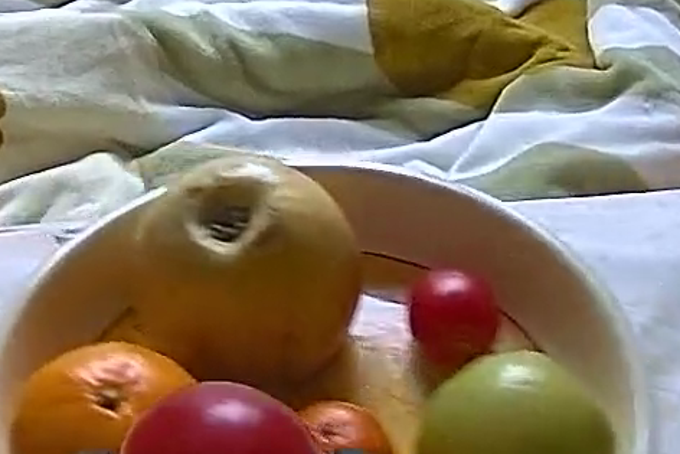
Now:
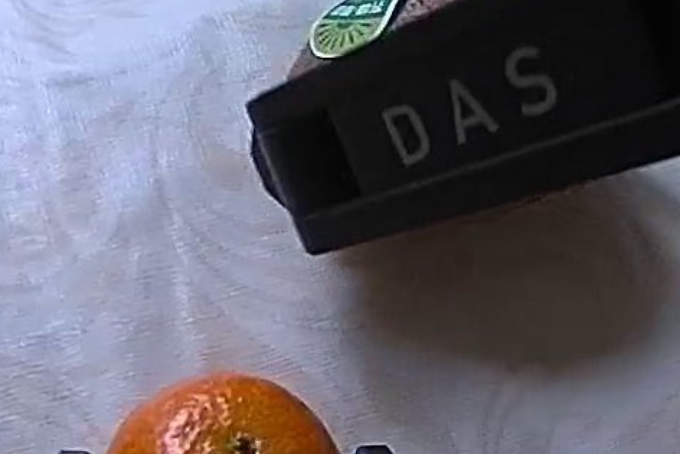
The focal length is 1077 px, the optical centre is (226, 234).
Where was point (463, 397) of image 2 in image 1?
out of view
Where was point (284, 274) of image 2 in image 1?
out of view
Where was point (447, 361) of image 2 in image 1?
out of view
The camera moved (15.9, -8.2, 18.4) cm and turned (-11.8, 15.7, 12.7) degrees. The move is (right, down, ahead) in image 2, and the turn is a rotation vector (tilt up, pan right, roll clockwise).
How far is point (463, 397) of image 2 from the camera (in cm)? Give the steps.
Match in image 1: out of view, so can't triangulate
Depth by eye ≈ 18.1 cm
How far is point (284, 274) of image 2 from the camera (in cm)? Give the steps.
Match in image 1: out of view, so can't triangulate
Depth by eye ≈ 19.5 cm
